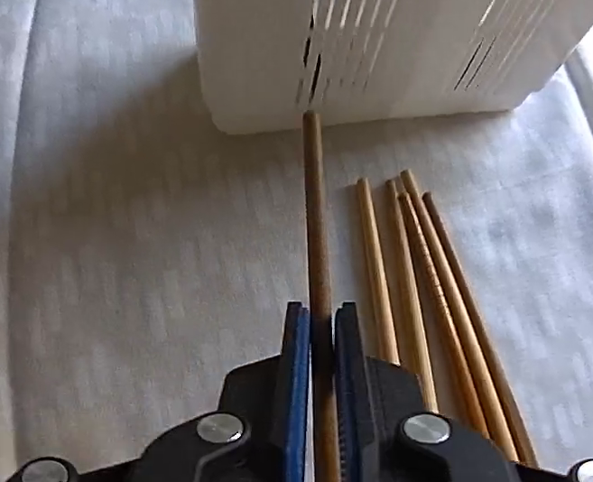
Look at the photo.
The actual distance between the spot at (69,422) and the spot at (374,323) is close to 10.4 centimeters.
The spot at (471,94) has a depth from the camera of 19.7 centimeters.
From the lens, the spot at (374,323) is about 18.2 centimeters away.
